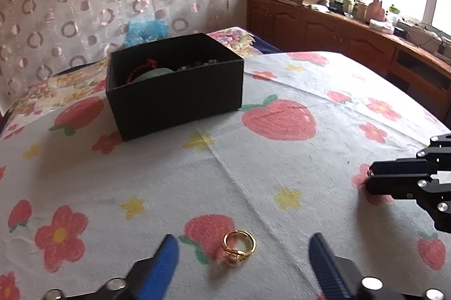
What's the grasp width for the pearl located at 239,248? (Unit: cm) 2.3 cm
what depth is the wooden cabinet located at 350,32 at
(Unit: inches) 44.1 in
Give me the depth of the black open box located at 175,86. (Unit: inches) 7.3 in
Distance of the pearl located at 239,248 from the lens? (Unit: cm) 14.0 cm
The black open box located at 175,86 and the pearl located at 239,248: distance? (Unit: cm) 14.2 cm
